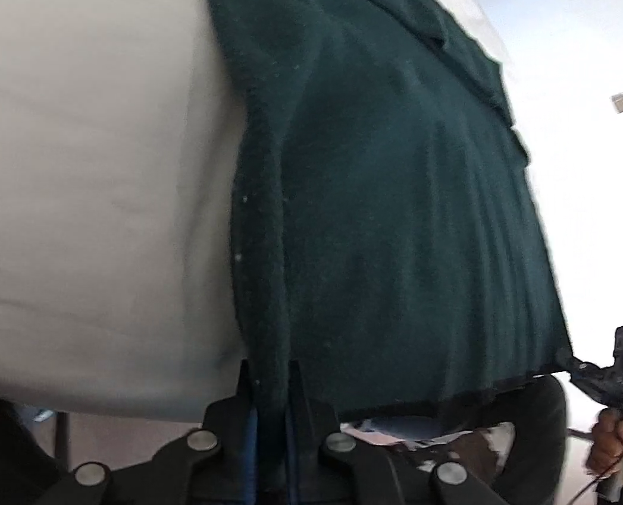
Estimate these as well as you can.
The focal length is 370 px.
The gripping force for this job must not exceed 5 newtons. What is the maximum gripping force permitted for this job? The maximum permitted gripping force is 5 newtons.
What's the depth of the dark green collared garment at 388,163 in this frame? Approximately 7.2 inches.
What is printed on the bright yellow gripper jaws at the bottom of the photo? The jaws are black, not yellow.
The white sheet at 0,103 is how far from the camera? Estimated at 3.3 inches.
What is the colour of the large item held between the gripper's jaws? The item is dark green.
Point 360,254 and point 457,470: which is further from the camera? Point 360,254 is further.
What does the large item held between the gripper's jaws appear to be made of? Soft fabric
